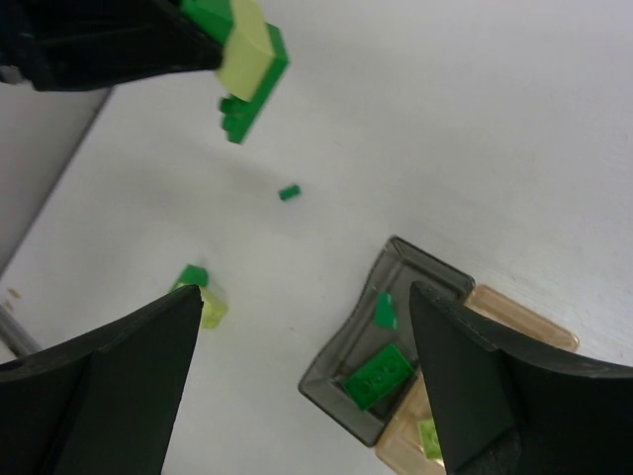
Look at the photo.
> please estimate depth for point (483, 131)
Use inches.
About 15.7 inches
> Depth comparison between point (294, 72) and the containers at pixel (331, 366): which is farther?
Point (294, 72)
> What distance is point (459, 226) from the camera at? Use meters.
About 0.385 meters
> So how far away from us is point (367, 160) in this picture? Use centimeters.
About 43.4 centimeters
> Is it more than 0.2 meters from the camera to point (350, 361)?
Yes
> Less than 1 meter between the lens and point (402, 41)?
Yes
